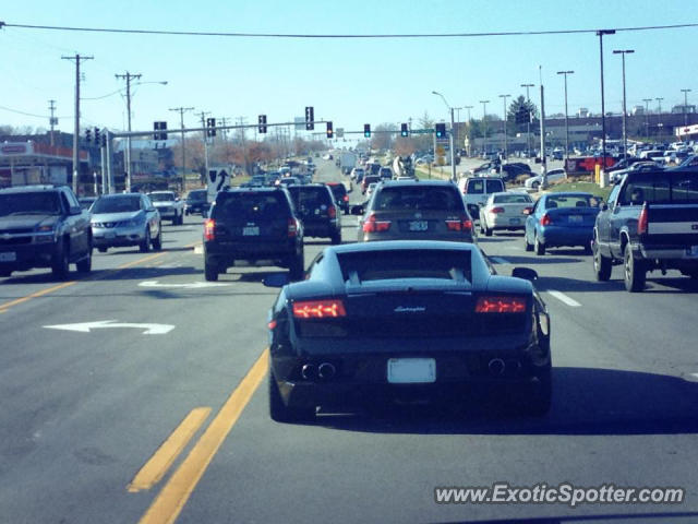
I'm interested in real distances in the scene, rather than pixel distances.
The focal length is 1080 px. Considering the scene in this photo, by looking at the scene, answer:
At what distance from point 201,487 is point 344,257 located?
8.36ft

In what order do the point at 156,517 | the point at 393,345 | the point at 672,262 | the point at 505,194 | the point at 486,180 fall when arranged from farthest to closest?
the point at 486,180, the point at 505,194, the point at 672,262, the point at 393,345, the point at 156,517

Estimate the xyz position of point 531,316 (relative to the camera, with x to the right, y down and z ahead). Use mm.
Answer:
(1307, 386, 7754)

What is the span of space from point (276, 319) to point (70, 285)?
14.7m

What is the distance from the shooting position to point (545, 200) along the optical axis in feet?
91.2

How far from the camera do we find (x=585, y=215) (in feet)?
85.6

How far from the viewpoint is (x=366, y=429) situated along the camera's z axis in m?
8.02

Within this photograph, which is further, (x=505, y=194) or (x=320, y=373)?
(x=505, y=194)

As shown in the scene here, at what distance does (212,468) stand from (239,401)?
86.5 inches

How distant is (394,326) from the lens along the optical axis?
7.64 m

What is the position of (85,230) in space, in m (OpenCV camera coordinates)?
(-6.01, -0.71, 24.75)

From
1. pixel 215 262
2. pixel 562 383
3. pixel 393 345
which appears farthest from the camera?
pixel 215 262

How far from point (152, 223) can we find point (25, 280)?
9.09 m

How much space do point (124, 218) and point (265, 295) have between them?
14393 mm

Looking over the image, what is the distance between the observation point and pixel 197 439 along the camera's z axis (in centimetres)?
787

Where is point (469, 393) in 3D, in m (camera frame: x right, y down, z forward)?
(0.84, 0.92, 7.57)

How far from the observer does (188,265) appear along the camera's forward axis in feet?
85.1

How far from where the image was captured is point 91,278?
2334cm

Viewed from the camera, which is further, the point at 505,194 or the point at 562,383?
the point at 505,194

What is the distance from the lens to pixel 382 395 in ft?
24.9

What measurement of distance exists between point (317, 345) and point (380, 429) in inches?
34.5

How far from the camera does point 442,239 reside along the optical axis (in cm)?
1786

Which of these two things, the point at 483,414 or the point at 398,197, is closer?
the point at 483,414
